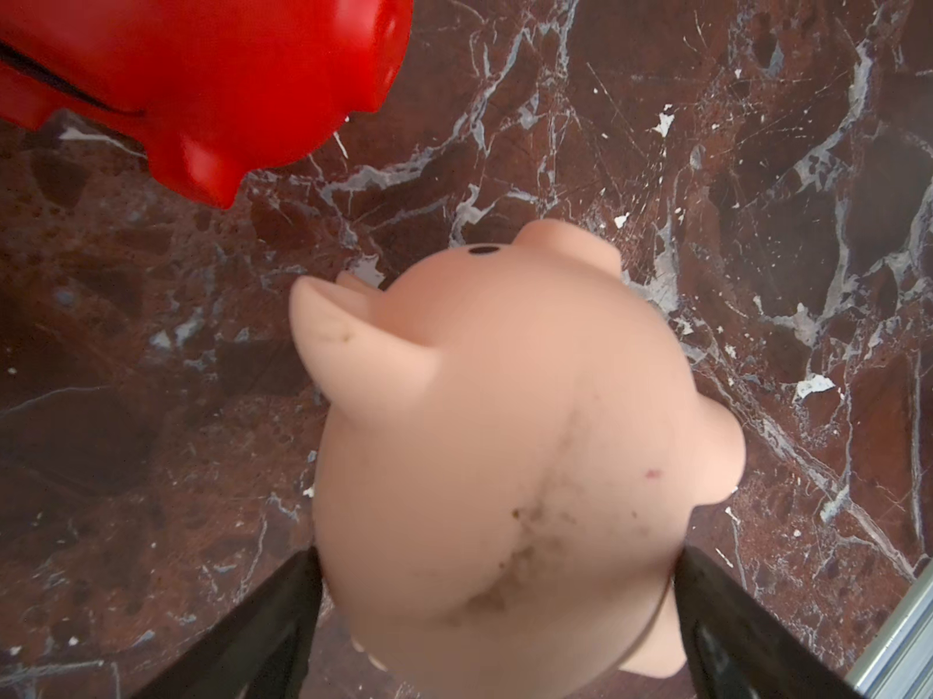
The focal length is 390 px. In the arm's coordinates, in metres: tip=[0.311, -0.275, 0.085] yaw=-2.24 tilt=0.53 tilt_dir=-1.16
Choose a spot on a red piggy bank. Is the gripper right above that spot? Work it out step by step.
Red piggy bank: at (232, 83)
Going straight down, the gripper lands at: (496, 569)
Gap right in the picture ≈ -0.058 m
Gap up in the picture ≈ 0.104 m
Picture right, in the arm's axes = (cos(yaw), sin(yaw)) = (cos(-2.24), sin(-2.24)) = (-0.620, -0.784)
Picture up, in the arm's axes = (-sin(yaw), cos(yaw)) = (0.784, -0.620)
Move = gap right * picture right + gap up * picture up = -0.058 * (-0.620, -0.784) + 0.104 * (0.784, -0.620) = (0.117, -0.019) m
Goal = tip + move = (0.311, -0.275) + (0.117, -0.019) = (0.428, -0.294) m
Distance to move = sqrt(0.117^2 + (-0.019)^2) = 0.119 m
Lined up (within 0.02 m)? 0.119 >= 0.02, so no
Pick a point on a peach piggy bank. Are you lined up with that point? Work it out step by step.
Peach piggy bank: at (527, 445)
Going straight down, the gripper lands at: (496, 569)
Gap right in the picture ≈ -0.001 m
Gap up in the picture ≈ 0.034 m
Picture right, in the arm's axes = (cos(yaw), sin(yaw)) = (cos(-2.24), sin(-2.24)) = (-0.620, -0.784)
Picture up, in the arm's axes = (-sin(yaw), cos(yaw)) = (0.784, -0.620)
Move = gap right * picture right + gap up * picture up = -0.001 * (-0.620, -0.784) + 0.034 * (0.784, -0.620) = (0.027, -0.020) m
Goal = tip + move = (0.311, -0.275) + (0.027, -0.020) = (0.338, -0.295) m
Distance to move = sqrt(0.027^2 + (-0.020)^2) = 0.034 m
Lined up (within 0.02 m)? 0.034 >= 0.02, so no
